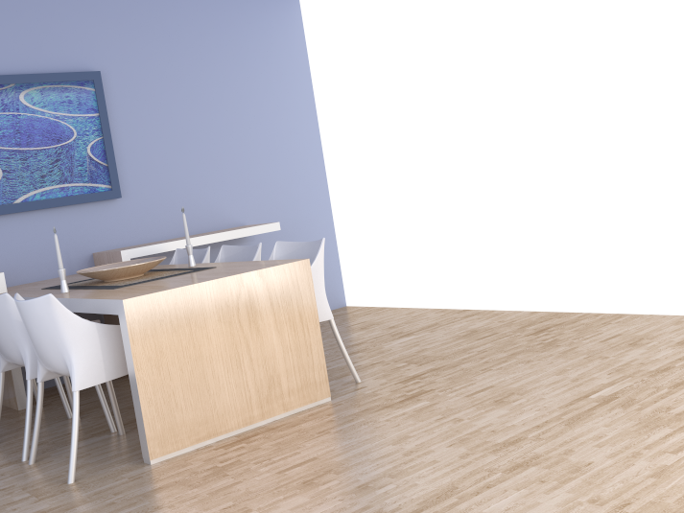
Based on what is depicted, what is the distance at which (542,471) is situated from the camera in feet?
9.52

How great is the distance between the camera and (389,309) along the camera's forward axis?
684cm

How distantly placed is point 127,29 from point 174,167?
1.05 meters

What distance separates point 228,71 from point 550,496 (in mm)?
4806

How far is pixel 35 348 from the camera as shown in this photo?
12.3 feet

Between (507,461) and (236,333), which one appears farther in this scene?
(236,333)

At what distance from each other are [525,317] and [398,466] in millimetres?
2686

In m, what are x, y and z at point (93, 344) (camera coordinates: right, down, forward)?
(-1.07, 0.38, 3.64)

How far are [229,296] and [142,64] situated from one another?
2.96 meters

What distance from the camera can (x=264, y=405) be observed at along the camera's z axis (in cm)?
400

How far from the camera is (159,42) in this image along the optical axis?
6.29 metres

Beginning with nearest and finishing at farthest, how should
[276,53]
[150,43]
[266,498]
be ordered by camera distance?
[266,498] < [150,43] < [276,53]

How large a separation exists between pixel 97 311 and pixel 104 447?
70cm

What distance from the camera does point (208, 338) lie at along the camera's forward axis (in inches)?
150

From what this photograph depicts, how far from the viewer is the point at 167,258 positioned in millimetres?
6286

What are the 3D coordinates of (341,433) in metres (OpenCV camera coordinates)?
(0.00, 0.76, 3.67)

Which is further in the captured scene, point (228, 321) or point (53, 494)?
point (228, 321)

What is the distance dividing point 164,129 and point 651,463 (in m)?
4.49

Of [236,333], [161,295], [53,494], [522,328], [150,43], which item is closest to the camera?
[53,494]

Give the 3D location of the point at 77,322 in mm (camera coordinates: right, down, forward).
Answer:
(-1127, 282, 3600)

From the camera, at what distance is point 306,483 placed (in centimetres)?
312

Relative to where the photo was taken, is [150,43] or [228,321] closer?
[228,321]

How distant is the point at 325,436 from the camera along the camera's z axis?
3659mm
